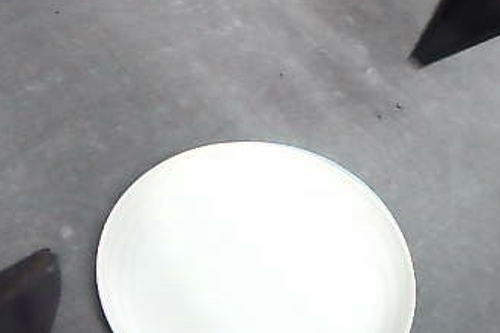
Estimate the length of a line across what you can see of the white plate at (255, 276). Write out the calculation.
Actual size: about 20.7 cm
Edge pixels: (98, 283), (413, 283)
Size in pixels = 413 - 98 = 315 px
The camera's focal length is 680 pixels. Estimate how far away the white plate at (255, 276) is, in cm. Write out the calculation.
Distance from the camera = focal length * actual size / size in pixels = 680 * 20.7 / 315 = 44.7 cm
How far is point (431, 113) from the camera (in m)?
0.60
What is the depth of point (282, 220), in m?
0.50
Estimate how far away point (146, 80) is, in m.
0.57
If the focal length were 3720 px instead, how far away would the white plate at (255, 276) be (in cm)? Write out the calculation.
Distance from the camera = focal length * actual size / size in pixels = 3720 * 20.7 / 315 = 244.5 cm
